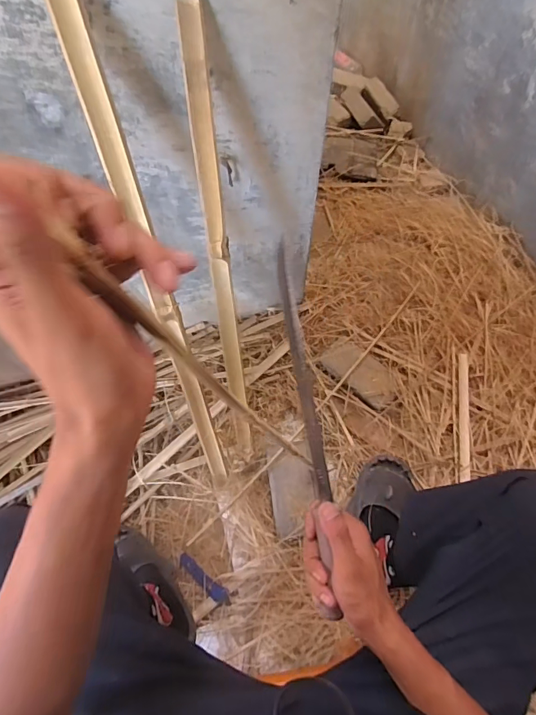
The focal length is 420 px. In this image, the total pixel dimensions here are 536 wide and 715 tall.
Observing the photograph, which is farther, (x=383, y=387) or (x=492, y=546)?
(x=383, y=387)

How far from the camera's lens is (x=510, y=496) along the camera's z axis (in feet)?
1.651

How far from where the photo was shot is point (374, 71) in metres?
1.708

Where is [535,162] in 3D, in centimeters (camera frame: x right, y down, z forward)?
(71.7, -52.2, 112.6)

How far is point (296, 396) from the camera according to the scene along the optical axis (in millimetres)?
1068

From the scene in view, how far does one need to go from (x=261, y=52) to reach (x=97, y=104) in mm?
251

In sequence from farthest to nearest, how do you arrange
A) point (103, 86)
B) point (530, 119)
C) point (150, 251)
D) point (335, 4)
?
point (530, 119), point (335, 4), point (103, 86), point (150, 251)

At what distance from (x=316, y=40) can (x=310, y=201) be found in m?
0.301

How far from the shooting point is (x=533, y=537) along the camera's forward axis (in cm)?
47.5

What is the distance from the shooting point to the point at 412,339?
1107mm

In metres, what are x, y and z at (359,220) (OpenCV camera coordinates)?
(0.306, -0.456, 1.404)

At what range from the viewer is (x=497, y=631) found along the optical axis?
0.441 meters

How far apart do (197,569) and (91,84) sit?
34.79 inches

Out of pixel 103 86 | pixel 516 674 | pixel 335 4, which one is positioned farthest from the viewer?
pixel 335 4

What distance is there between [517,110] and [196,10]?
3.366 feet

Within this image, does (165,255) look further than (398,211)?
No

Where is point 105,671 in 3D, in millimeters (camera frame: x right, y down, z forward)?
(-171, 329, 441)

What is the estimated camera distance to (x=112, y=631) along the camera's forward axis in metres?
0.457

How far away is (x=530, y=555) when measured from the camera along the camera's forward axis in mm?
465

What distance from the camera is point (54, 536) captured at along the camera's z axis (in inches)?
9.21

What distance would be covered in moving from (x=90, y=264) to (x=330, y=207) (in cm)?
136.2

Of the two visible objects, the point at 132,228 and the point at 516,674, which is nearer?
the point at 132,228

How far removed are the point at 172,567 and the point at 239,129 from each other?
0.876 m
